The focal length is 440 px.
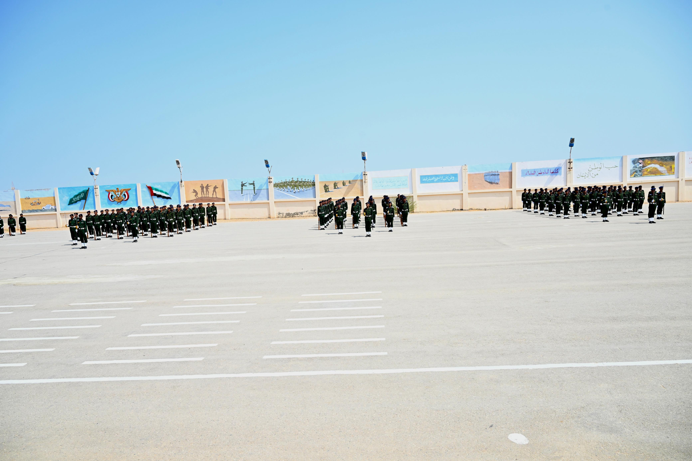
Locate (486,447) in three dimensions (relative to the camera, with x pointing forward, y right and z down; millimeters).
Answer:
(3727, 1183, 1835)

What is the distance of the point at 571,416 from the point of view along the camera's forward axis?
13.6 feet

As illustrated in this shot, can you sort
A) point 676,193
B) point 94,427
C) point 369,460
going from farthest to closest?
point 676,193 > point 94,427 > point 369,460

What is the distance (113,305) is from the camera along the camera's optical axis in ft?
30.8

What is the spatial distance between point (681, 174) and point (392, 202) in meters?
26.9

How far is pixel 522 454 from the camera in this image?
11.9 ft

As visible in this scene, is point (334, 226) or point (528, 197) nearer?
point (334, 226)

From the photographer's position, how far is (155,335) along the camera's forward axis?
719cm

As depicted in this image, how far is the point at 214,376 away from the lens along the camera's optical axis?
5.43 metres

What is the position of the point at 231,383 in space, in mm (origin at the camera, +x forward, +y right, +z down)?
(5207, -1353, 1799)

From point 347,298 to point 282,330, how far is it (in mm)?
2155

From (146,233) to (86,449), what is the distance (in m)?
29.6

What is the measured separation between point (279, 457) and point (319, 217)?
2287 cm

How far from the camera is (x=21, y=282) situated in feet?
41.7

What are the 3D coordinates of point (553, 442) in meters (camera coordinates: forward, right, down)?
(3.76, 1.76, 1.81)

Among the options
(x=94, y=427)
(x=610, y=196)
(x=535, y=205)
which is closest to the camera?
(x=94, y=427)

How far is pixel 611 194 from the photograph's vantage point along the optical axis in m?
28.3

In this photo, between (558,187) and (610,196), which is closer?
(610,196)

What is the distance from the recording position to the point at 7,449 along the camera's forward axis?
4055mm

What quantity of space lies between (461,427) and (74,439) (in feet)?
11.9

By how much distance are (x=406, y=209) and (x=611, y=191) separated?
44.7 feet

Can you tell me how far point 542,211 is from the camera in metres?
34.0

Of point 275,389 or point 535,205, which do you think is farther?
point 535,205
